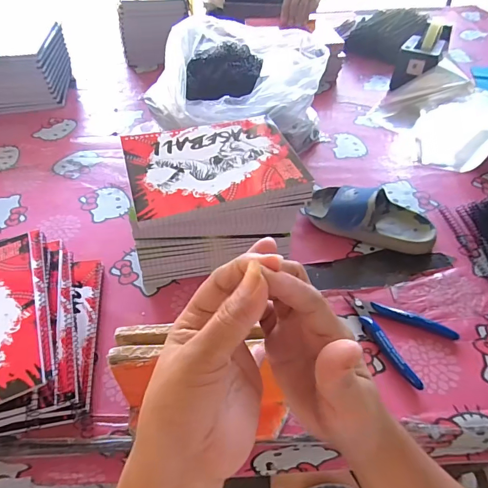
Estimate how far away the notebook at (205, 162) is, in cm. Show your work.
Opposite edges: (129, 186), (301, 161)
Real span across the line of sight ~ 20.5 cm
Span in the image = sqrt((301 - 129)**2 + (186 - 161)**2) = 174 px
Focal length ~ 400 px
Distance from the camera = focal length * real span / span in the image = 400 * 20.5 / 174 = 47.1 cm
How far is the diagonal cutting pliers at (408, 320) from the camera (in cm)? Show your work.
Opposite edges: (348, 296), (422, 389)
Real span across the line of sight ~ 13.7 cm
Span in the image = sqrt((422 - 348)**2 + (389 - 296)**2) = 119 px
Distance from the camera = focal length * real span / span in the image = 400 * 13.7 / 119 = 46.1 cm
